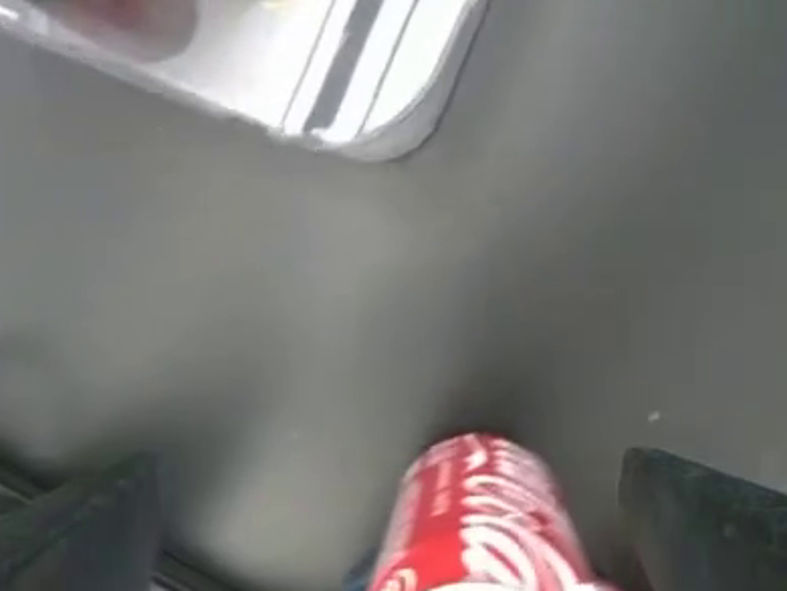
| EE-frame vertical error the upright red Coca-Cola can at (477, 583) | 4.3cm down |
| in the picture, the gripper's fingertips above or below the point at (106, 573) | above |
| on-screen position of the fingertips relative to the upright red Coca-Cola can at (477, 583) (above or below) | above |
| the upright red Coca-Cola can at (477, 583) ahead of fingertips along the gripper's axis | 2.8cm |
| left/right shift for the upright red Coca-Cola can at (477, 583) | 2.4cm to the right |
